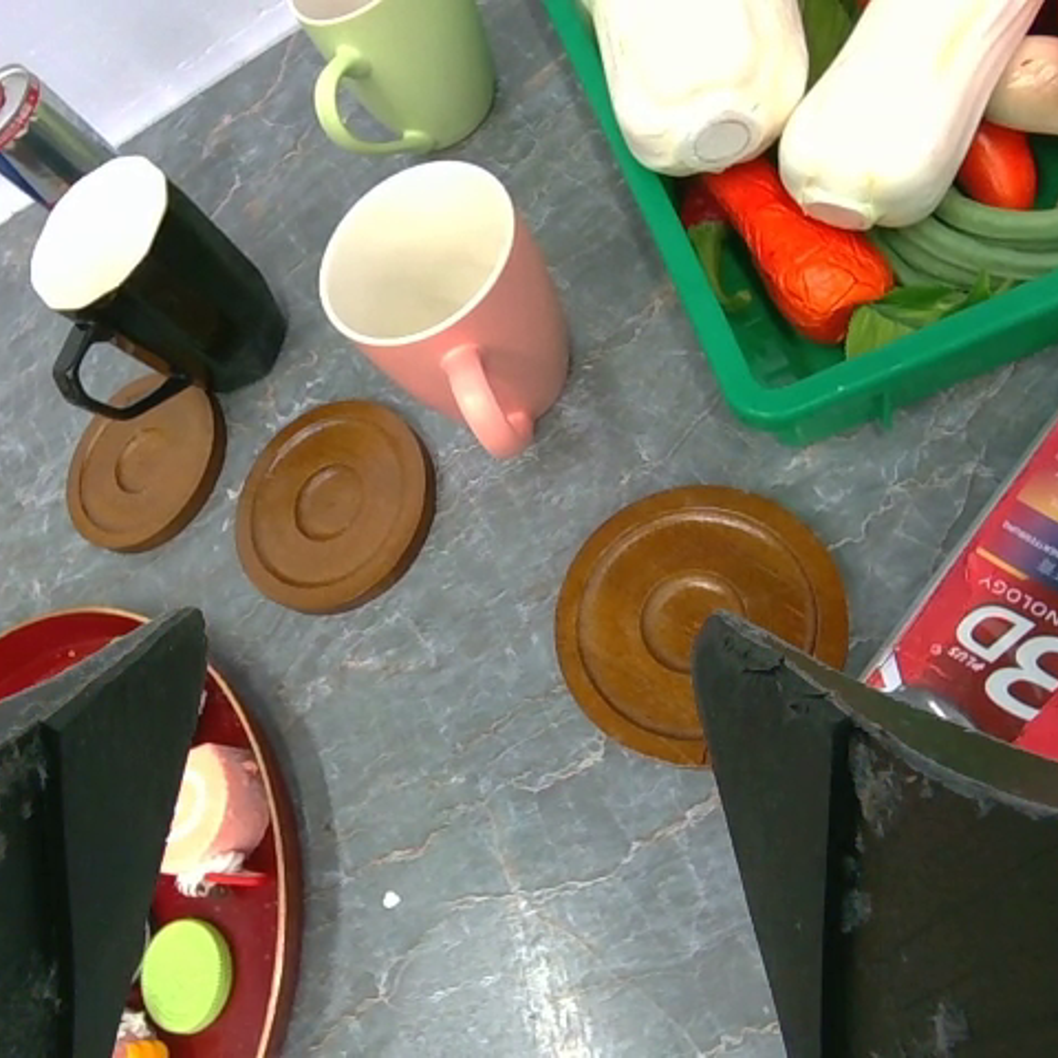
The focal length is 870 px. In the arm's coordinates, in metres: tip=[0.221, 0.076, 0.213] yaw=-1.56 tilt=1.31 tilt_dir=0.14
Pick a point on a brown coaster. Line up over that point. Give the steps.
Brown coaster: at (684, 556)
Going straight down, the gripper lands at: (683, 765)
Offset right in the image ≈ 0.009 m
Offset up in the image ≈ 0.079 m
Image right, in the arm's axes = (cos(yaw), sin(yaw)) = (cos(-1.56), sin(-1.56)) = (0.011, -1.000)
Image up, in the arm's axes = (-sin(yaw), cos(yaw)) = (1.000, 0.011)
Move = offset right · image right + offset up · image up = 0.009 · (0.011, -1.000) + 0.079 · (1.000, 0.011) = (0.079, -0.008) m
Target = tip + move = (0.221, 0.076) + (0.079, -0.008) = (0.300, 0.068) m
Length of the move = √(0.079² + (-0.008)²) = 0.079 m
Lined up before moving (within 0.02 m)? 0.079 ≥ 0.02, so no
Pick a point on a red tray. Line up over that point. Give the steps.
Red tray: at (263, 920)
Going straight down, the gripper lands at: (683, 765)
Offset right in the image ≈ -0.185 m
Offset up in the image ≈ -0.053 m
Image right, in the arm's axes = (cos(yaw), sin(yaw)) = (cos(-1.56), sin(-1.56)) = (0.011, -1.000)
Image up, in the arm's axes = (-sin(yaw), cos(yaw)) = (1.000, 0.011)
Move = offset right · image right + offset up · image up = -0.185 · (0.011, -1.000) + (-0.053) · (1.000, 0.011) = (-0.055, 0.184) m
Target = tip + move = (0.221, 0.076) + (-0.055, 0.184) = (0.166, 0.260) m
Length of the move = √((-0.055)² + 0.184²) = 0.192 m
Lined up before moving (within 0.02 m)? 0.192 ≥ 0.02, so no
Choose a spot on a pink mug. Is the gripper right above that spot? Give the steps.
Pink mug: at (433, 276)
Going straight down, the gripper lands at: (683, 765)
Offset right in the image ≈ -0.072 m
Offset up in the image ≈ 0.202 m
Image right, in the arm's axes = (cos(yaw), sin(yaw)) = (cos(-1.56), sin(-1.56)) = (0.011, -1.000)
Image up, in the arm's axes = (-sin(yaw), cos(yaw)) = (1.000, 0.011)
Move = offset right · image right + offset up · image up = -0.072 · (0.011, -1.000) + 0.202 · (1.000, 0.011) = (0.201, 0.074) m
Target = tip + move = (0.221, 0.076) + (0.201, 0.074) = (0.422, 0.150) m
Length of the move = √(0.201² + 0.074²) = 0.214 m
Lined up (within 0.02 m)? 0.214 ≥ 0.02, so no
